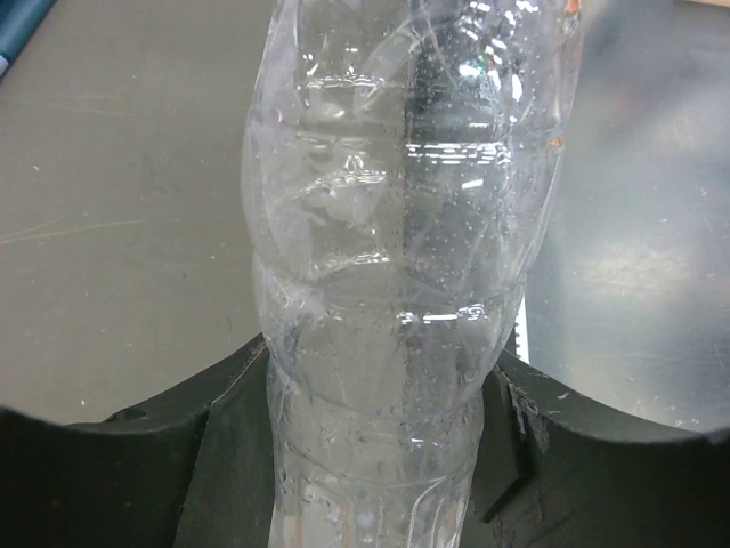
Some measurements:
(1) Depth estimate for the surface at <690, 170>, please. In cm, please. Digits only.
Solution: 55.1
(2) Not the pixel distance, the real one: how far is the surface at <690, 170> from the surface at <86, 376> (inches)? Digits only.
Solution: 27.9
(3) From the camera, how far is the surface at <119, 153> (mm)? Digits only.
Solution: 456
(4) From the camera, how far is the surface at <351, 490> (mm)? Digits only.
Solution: 78
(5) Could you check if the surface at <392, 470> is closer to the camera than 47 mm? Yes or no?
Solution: no
